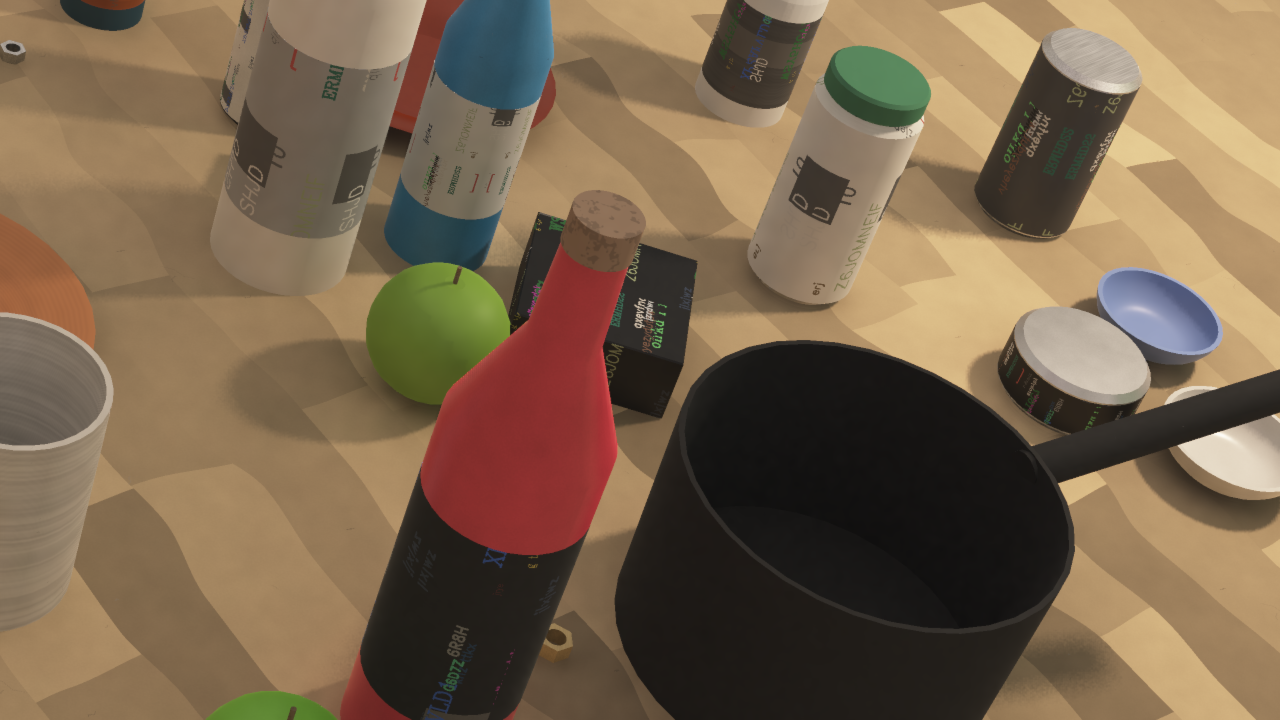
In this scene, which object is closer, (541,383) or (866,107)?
(541,383)

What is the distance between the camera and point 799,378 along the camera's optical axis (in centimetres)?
135.7

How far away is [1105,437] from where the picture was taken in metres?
1.345

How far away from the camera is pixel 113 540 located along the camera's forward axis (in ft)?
4.126

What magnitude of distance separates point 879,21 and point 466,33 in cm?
52.1

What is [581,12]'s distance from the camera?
1.745 meters

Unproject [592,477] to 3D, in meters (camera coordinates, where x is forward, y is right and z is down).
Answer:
(1.098, -0.019, 0.048)

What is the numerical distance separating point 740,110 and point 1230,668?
0.484 m

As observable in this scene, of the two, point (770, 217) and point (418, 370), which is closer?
point (418, 370)

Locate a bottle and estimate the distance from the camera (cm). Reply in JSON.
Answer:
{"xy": [503, 497], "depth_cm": 109.0}

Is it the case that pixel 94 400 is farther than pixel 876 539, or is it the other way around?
pixel 876 539

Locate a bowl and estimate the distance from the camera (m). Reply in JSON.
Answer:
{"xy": [1159, 315], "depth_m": 1.665}

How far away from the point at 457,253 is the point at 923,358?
0.935ft

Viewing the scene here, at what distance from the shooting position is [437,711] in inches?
45.93

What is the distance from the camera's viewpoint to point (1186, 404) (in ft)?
4.496

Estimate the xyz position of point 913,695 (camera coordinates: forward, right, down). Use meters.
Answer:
(1.233, 0.126, 0.154)

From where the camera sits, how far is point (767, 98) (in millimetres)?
1687

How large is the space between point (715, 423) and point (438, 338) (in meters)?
0.146

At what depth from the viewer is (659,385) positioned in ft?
4.706
